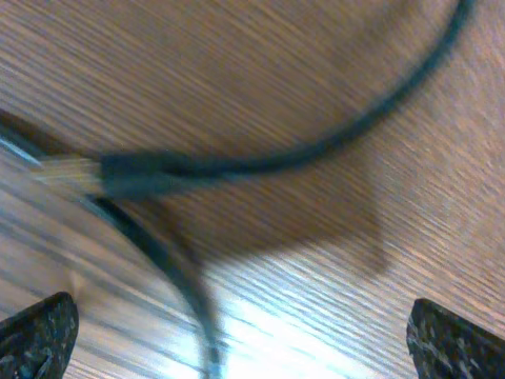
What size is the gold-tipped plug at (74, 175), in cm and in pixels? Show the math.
Physical size ≈ 1.8 cm
Edges: (32, 175), (99, 175)
Size in pixels = 99 − 32 = 67 px
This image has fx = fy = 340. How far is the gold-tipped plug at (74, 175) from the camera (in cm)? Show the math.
Depth = focal length × physical size / size in pixels = 340 × 1.8 / 67 = 9.1 cm
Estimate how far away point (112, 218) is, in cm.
9.7
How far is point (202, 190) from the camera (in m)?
0.10
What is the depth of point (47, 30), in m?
0.09
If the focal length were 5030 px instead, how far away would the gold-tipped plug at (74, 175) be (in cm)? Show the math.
Depth = focal length × physical size / size in pixels = 5030 × 1.8 / 67 = 135.1 cm
